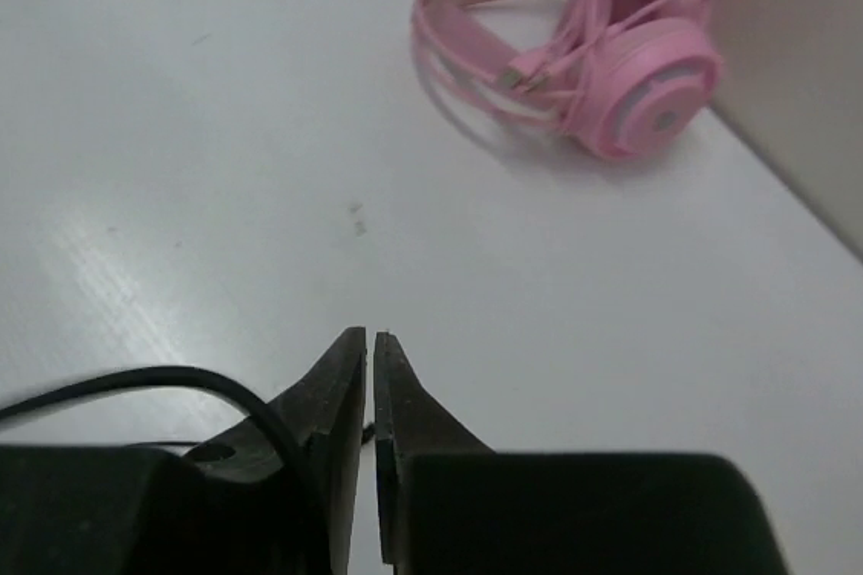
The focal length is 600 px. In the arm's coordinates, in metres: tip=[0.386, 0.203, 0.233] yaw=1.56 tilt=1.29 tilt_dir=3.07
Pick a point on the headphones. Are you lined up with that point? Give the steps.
Headphones: at (628, 69)
Where the gripper would land, going straight down: (306, 450)
Error right in the image ~ 0.182 m
Error up in the image ~ 0.226 m
Image right, in the arm's axes = (cos(yaw), sin(yaw)) = (cos(1.56), sin(1.56)) = (0.011, 1.000)
Image up, in the arm's axes = (-sin(yaw), cos(yaw)) = (-1.000, 0.011)
Move = error right * image right + error up * image up = 0.182 * (0.011, 1.000) + 0.226 * (-1.000, 0.011) = (-0.224, 0.184) m
New position = tip + move = (0.386, 0.203) + (-0.224, 0.184) = (0.162, 0.387) m
Length of the move = sqrt((-0.224)**2 + 0.184**2) = 0.290 m
Lined up (within 0.02 m)? 0.290 >= 0.02, so no
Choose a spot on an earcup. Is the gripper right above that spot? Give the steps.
Earcup: at (658, 69)
Where the gripper would land, going straight down: (306, 450)
Error right in the image ~ 0.199 m
Error up in the image ~ 0.223 m
Image right, in the arm's axes = (cos(yaw), sin(yaw)) = (cos(1.56), sin(1.56)) = (0.011, 1.000)
Image up, in the arm's axes = (-sin(yaw), cos(yaw)) = (-1.000, 0.011)
Move = error right * image right + error up * image up = 0.199 * (0.011, 1.000) + 0.223 * (-1.000, 0.011) = (-0.221, 0.201) m
New position = tip + move = (0.386, 0.203) + (-0.221, 0.201) = (0.165, 0.404) m
Length of the move = sqrt((-0.221)**2 + 0.201**2) = 0.299 m
Lined up (within 0.02 m)? 0.299 >= 0.02, so no
